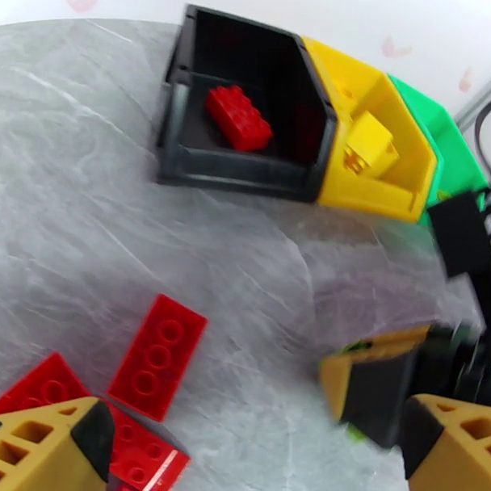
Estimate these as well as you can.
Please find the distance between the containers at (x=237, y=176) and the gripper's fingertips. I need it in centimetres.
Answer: Approx. 17.0 cm.
